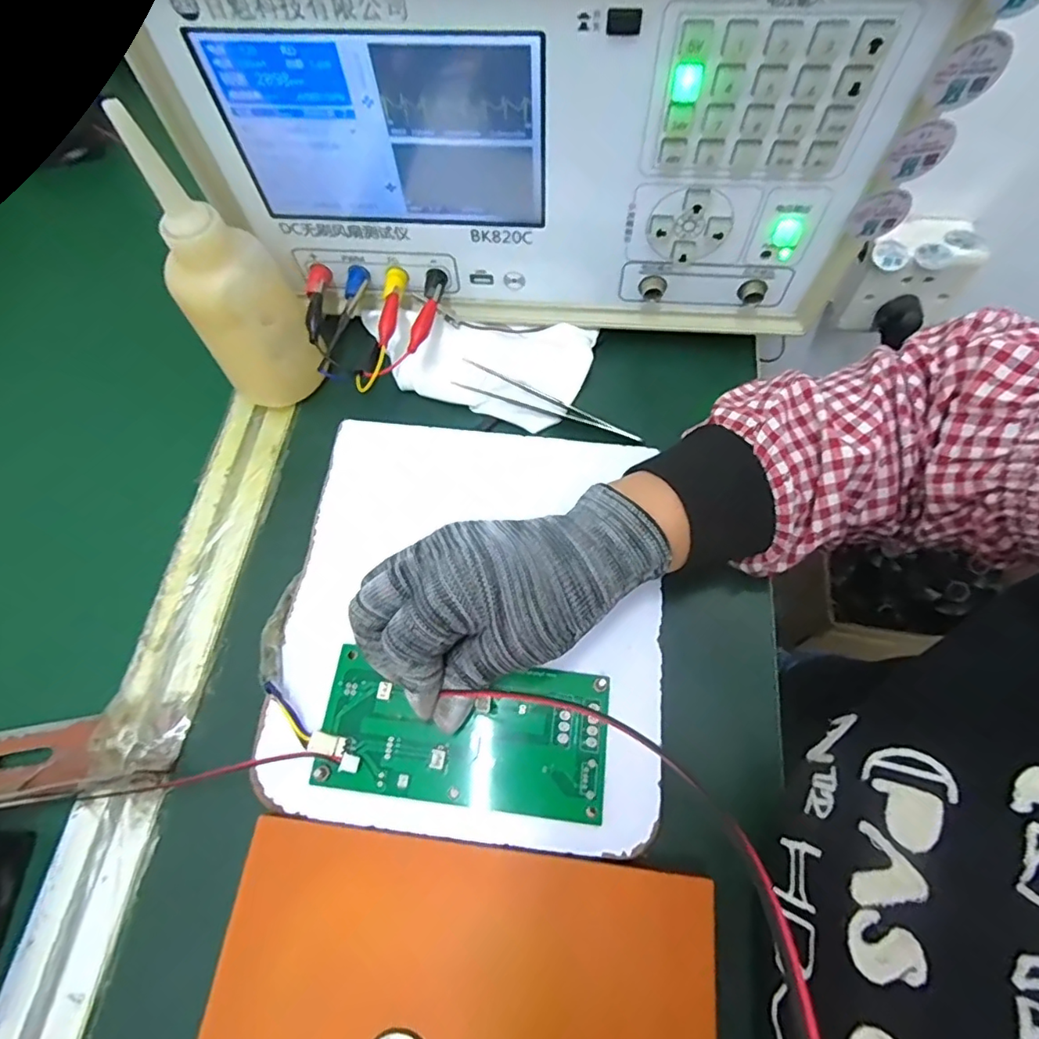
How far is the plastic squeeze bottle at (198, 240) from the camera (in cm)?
30.3
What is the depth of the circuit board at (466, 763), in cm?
26.3
